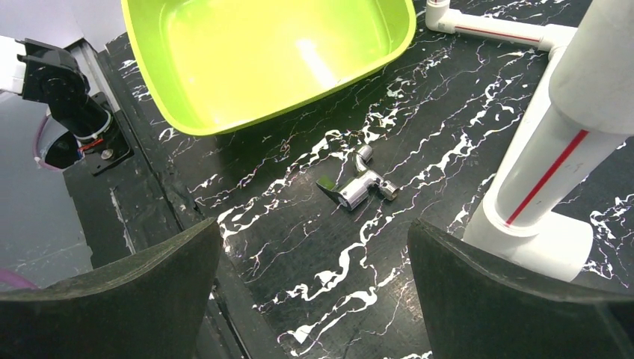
The segment joining the surface at [41, 72] and the surface at [140, 163] has a length of 0.17 m.
The surface at [20, 279] sits 0.43 m from the camera.
The 3D distance between the surface at [376, 114] and the surface at [537, 258] comes to 0.31 m.
Along the camera's viewing axis, the surface at [444, 205] is 0.37 m out.
The surface at [482, 15] is at a depth of 0.52 m.
Checking the surface at [41, 72] against the surface at [537, 258], the one with less depth is the surface at [537, 258].
Between the surface at [482, 15] and the surface at [20, 279], the distance is 0.79 m.
The z-distance from the camera to the surface at [140, 163] is 0.50 m.
